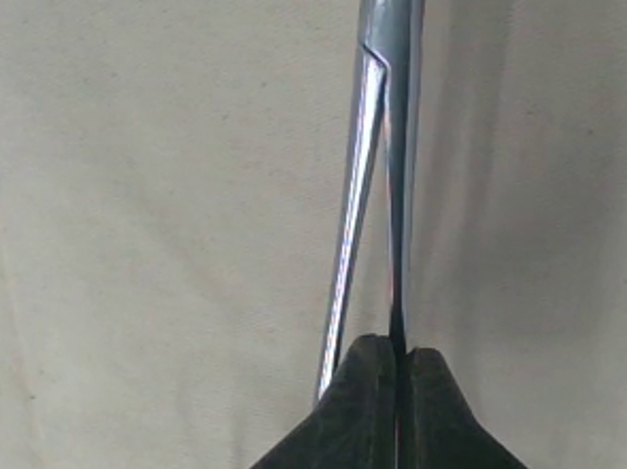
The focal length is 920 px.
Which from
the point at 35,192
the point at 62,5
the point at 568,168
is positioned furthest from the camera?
the point at 35,192

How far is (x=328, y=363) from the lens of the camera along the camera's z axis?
0.179m

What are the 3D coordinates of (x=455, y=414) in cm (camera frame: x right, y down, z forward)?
(1.7, 2.1, 10.8)

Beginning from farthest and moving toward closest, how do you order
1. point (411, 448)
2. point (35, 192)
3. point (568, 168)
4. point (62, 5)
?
point (35, 192) > point (62, 5) > point (568, 168) > point (411, 448)

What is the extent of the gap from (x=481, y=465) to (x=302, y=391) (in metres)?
0.097

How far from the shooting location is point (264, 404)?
0.624 feet

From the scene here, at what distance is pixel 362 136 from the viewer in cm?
15.4

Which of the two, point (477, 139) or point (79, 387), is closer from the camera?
point (477, 139)

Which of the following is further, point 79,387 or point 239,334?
point 79,387

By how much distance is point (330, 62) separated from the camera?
6.01 inches

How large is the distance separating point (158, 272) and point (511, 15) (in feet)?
0.283

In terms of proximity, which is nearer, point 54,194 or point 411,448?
point 411,448

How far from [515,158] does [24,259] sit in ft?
0.345

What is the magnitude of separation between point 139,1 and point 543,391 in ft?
0.325

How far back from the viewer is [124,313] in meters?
0.193

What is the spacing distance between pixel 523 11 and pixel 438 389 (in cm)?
5.9

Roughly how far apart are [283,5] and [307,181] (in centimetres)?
3.1

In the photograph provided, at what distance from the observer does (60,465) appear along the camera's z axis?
22.0cm

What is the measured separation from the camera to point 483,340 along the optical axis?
0.165 metres

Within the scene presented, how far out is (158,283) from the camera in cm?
18.6

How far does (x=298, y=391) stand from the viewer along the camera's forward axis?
0.185 m

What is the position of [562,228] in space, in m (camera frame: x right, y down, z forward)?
(0.042, -0.001, 0.150)

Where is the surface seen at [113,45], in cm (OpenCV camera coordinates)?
(-3.4, -3.3, 16.7)
